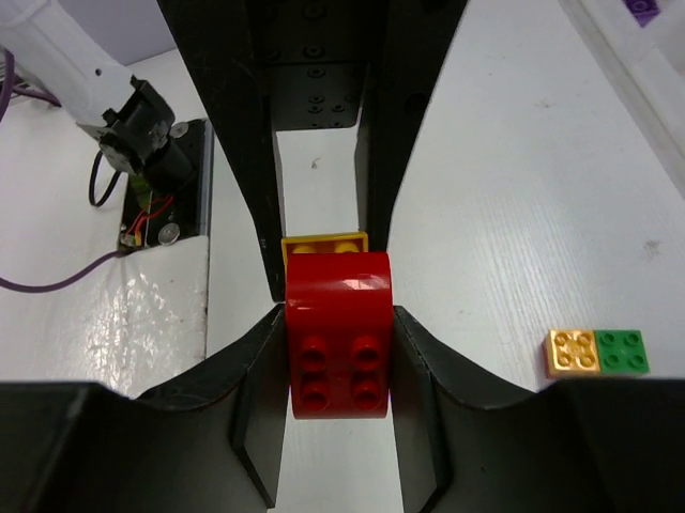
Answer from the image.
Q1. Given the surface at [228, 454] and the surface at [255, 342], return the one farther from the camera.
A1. the surface at [255, 342]

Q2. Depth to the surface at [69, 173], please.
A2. 0.637 m

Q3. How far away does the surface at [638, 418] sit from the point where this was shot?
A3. 0.031 m

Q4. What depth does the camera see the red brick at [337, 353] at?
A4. 0.128 m

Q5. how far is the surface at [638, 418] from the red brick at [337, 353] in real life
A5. 0.101 m

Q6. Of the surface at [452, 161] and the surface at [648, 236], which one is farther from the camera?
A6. the surface at [452, 161]

